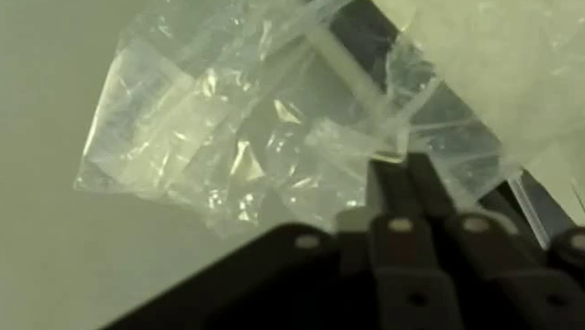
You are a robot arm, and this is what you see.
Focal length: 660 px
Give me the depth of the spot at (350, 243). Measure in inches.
5.2 in

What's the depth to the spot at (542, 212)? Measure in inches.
20.3 in

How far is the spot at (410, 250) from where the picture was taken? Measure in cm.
11.9 cm

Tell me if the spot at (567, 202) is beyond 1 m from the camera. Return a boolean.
false

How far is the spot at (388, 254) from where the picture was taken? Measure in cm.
11.7 cm

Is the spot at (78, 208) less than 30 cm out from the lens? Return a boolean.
false

